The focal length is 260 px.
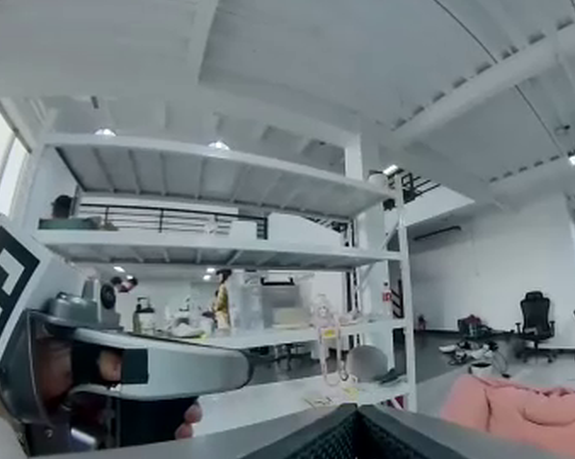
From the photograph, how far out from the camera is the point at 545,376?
1758mm

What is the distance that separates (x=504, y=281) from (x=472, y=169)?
2.21 m

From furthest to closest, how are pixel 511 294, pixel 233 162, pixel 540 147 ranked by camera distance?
1. pixel 511 294
2. pixel 540 147
3. pixel 233 162

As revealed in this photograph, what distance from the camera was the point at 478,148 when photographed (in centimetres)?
250.2

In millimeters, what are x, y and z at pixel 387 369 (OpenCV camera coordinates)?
(607, 901, 1399)

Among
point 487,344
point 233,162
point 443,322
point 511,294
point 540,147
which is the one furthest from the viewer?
point 443,322

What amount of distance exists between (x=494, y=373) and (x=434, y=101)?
3.27 m

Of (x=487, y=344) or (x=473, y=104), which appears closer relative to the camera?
(x=473, y=104)

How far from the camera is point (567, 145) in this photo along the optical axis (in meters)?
1.90

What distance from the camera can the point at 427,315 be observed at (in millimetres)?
4663

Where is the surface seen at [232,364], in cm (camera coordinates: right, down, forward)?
(-3.1, 6.8, 12.5)

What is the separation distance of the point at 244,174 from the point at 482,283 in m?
4.59

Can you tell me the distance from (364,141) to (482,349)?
3.05 m

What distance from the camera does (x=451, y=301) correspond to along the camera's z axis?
423.1cm

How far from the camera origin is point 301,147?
378.2 cm

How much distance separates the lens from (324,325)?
117.4 cm

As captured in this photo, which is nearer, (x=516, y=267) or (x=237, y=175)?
(x=237, y=175)

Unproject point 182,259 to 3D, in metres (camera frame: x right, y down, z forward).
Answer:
(-0.584, 0.152, 1.446)

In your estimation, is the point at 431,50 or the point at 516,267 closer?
the point at 431,50

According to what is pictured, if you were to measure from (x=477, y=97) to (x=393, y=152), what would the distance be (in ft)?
3.33

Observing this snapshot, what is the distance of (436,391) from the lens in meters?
2.04

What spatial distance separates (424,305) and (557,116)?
14.170 feet

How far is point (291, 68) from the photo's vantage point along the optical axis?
190.6cm
